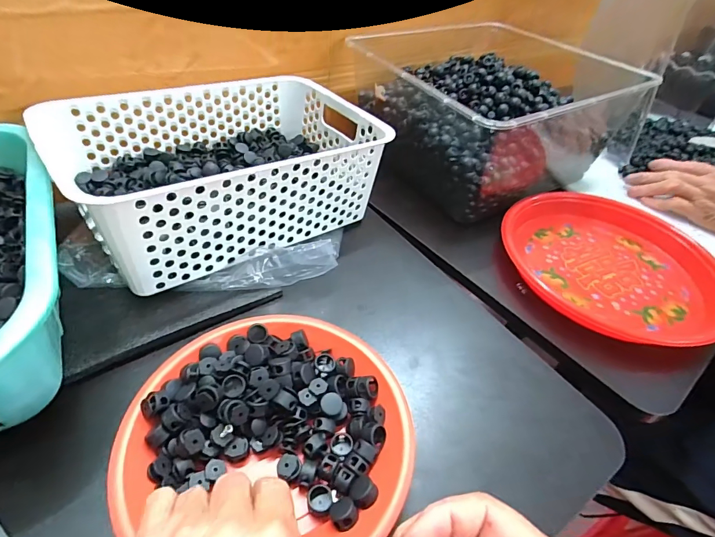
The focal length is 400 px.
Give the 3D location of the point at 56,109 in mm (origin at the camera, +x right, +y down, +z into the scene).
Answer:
(-294, -155, 389)

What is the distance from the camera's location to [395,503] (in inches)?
9.88

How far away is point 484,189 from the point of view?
46.6 cm

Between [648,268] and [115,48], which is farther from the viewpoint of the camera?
[648,268]

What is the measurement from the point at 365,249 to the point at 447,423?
0.687ft

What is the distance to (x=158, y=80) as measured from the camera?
1.482ft

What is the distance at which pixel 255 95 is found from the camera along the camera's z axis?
503 millimetres

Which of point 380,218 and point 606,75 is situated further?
point 606,75

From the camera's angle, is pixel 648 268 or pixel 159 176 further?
pixel 648 268

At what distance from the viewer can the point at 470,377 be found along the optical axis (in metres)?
0.351

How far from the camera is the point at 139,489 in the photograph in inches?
9.87

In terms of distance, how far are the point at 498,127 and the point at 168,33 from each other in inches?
14.29

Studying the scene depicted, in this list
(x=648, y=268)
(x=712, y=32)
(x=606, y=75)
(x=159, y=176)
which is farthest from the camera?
(x=712, y=32)

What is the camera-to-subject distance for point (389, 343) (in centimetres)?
37.5

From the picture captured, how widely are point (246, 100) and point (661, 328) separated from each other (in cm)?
52.9

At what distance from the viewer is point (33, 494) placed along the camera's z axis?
0.327m

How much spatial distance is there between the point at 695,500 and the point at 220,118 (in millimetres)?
747

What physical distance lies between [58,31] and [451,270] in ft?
1.516

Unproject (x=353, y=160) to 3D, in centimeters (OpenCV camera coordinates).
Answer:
(-0.4, -11.0, 40.7)

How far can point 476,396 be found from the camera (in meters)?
0.342

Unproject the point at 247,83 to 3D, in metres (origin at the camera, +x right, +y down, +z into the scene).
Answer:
(-0.135, -0.227, 0.490)

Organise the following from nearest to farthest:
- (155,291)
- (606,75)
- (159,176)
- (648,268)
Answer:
(155,291) → (159,176) → (648,268) → (606,75)

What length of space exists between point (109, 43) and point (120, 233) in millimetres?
240
